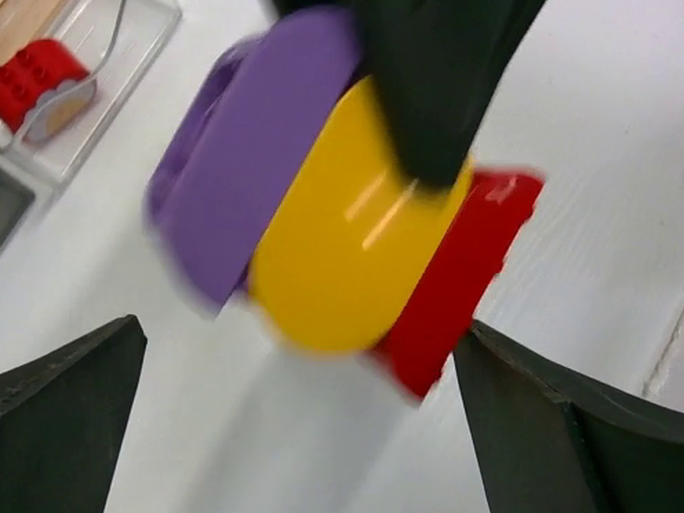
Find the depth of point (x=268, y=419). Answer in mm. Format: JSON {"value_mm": 315}
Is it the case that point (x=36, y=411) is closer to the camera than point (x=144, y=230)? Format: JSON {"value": true}
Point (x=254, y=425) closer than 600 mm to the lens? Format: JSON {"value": true}
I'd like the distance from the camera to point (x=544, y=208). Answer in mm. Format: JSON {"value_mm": 347}
